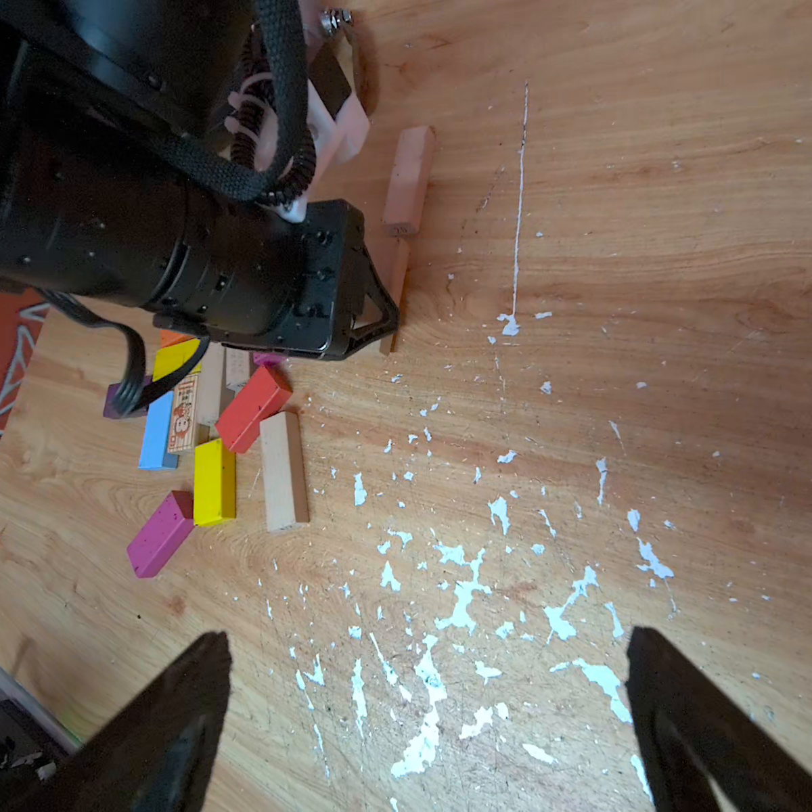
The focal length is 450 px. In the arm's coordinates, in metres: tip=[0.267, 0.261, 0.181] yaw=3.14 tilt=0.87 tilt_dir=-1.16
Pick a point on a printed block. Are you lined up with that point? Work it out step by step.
Printed block: at (183, 415)
Going straight down, the gripper lands at: (570, 596)
Offset right in the image: about -0.299 m
Offset up in the image: about 0.121 m
Image right, in the arm's axes = (cos(yaw), sin(yaw)) = (cos(3.14), sin(3.14)) = (-1.000, 0.002)
Image up, in the arm's axes = (-sin(yaw), cos(yaw)) = (-0.002, -1.000)
Move = offset right * image right + offset up * image up = -0.299 * (-1.000, 0.002) + 0.121 * (-0.002, -1.000) = (0.299, -0.122) m
Goal = tip + move = (0.267, 0.261) + (0.299, -0.122) = (0.566, 0.139) m
Distance to move = sqrt(0.299^2 + (-0.122)^2) = 0.323 m
Lined up (within 0.02 m)? 0.323 >= 0.02, so no
